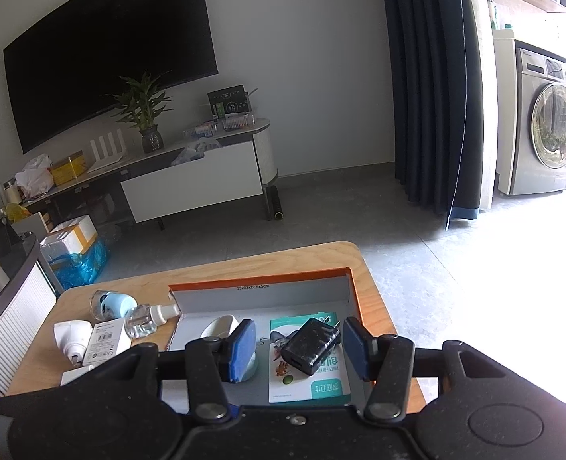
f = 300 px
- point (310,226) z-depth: 4 ft
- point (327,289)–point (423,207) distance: 4 ft
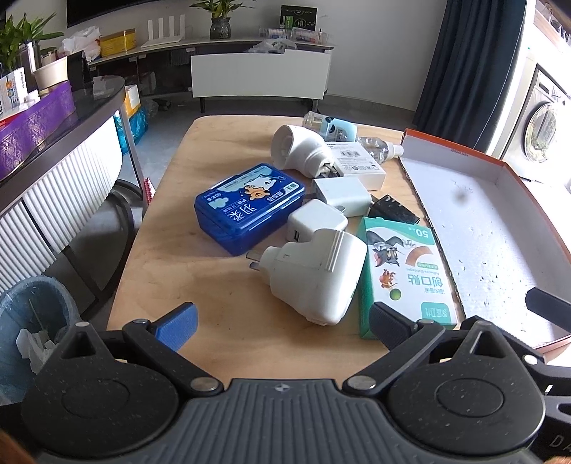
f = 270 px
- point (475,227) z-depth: 1 ft
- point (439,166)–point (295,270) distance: 1 ft
